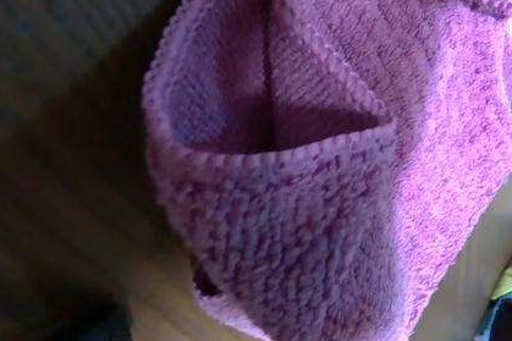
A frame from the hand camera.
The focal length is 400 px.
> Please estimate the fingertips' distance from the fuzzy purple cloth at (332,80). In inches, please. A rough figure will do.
2
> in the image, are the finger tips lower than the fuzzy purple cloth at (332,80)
yes
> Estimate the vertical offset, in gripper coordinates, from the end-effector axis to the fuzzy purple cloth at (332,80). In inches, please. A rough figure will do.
up 2
